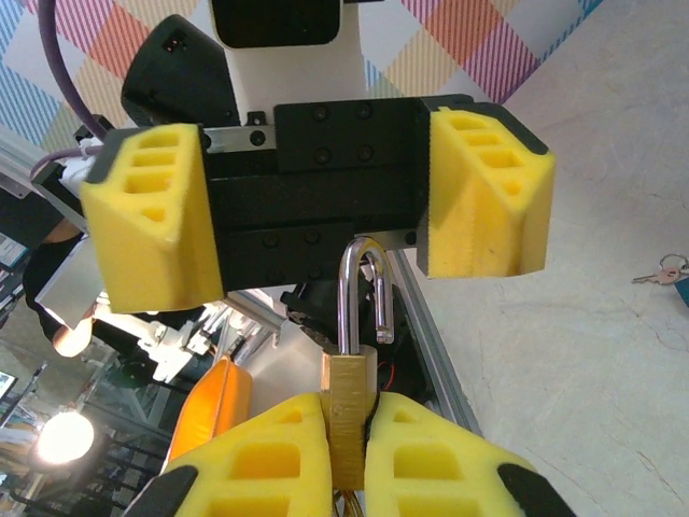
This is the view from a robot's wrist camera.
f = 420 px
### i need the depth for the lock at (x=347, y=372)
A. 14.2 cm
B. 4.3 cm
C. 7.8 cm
C

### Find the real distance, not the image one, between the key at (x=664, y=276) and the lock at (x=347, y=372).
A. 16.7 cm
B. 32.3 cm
B

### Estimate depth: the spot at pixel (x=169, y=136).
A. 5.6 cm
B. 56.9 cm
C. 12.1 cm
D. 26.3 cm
C

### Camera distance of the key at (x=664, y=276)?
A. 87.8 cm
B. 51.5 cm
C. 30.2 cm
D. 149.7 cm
C

